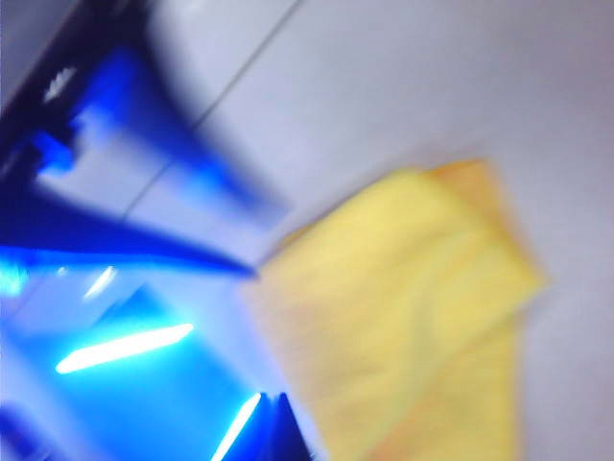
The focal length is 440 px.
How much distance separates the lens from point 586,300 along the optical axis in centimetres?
26.5

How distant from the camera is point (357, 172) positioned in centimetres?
28.6

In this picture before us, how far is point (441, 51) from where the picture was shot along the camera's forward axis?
27.9 cm

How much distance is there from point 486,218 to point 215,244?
0.176 m

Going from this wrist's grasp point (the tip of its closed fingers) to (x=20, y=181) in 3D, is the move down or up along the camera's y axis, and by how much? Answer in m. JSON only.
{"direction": "up", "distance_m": 0.050}

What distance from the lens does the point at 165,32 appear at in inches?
12.14

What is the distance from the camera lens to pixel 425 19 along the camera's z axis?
0.281 meters

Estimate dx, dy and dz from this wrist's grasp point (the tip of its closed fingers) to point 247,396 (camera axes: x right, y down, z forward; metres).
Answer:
(-0.034, 0.075, 0.197)

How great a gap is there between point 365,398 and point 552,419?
127 millimetres

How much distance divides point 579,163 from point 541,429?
0.537 feet

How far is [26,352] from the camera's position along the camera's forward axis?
31.6 centimetres

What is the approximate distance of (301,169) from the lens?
0.292 m

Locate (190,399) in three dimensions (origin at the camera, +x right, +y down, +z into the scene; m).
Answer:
(-0.083, 0.116, 0.299)

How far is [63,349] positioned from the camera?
313 millimetres

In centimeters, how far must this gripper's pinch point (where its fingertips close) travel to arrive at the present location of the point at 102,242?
7.5

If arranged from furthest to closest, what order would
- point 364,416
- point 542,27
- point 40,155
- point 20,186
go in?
point 542,27 > point 364,416 > point 40,155 > point 20,186

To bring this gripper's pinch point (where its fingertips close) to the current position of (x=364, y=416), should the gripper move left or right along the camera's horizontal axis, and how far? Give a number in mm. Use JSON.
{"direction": "right", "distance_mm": 36}

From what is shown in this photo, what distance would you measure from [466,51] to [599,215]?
129mm

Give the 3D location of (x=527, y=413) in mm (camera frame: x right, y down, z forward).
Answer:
(132, 113, 269)

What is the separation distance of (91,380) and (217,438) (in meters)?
0.099

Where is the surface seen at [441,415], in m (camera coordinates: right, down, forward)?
(0.077, 0.112, 0.263)

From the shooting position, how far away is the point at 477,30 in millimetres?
276

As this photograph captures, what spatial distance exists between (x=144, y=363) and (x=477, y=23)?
1.031ft

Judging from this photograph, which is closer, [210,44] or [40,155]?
[40,155]

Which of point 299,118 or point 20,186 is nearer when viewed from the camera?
point 20,186

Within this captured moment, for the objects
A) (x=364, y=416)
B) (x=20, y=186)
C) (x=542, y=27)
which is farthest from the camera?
(x=542, y=27)

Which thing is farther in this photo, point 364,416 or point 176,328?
point 176,328
